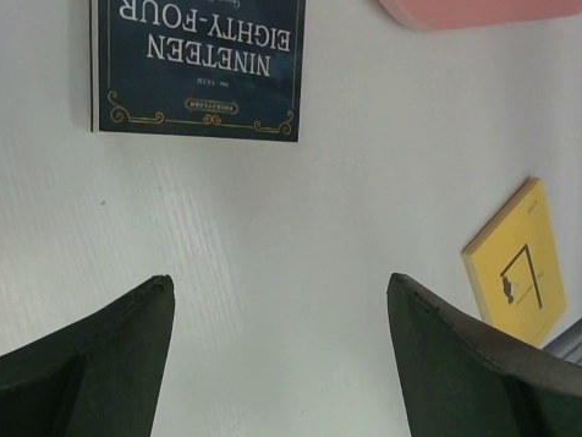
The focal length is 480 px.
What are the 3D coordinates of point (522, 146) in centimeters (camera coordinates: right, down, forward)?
(27.1, -8.4, 56.6)

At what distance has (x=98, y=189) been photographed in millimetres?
291

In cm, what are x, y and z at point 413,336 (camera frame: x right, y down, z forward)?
(3.1, 2.9, 11.9)

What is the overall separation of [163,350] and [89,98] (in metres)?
0.20

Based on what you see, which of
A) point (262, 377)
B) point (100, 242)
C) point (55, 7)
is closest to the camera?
point (55, 7)

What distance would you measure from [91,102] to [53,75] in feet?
0.08

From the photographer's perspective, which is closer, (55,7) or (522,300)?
(55,7)

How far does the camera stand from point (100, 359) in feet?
0.29

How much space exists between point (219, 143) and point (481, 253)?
339 millimetres

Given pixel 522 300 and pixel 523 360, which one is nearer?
pixel 523 360

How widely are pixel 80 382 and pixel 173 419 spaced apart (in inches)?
11.63

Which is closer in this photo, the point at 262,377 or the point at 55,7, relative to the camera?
the point at 55,7

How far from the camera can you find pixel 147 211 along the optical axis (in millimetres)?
311

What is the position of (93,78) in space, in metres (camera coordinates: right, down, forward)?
(-0.112, -0.079, 0.268)

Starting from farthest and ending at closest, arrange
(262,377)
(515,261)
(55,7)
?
(515,261) → (262,377) → (55,7)

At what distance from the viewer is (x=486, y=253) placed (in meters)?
0.54

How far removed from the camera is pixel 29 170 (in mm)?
266

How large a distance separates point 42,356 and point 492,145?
0.53 m

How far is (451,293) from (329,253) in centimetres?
19.1

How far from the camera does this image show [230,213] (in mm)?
348

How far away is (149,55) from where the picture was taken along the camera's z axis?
0.28m

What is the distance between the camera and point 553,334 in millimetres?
697

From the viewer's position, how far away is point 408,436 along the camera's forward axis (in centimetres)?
52.2
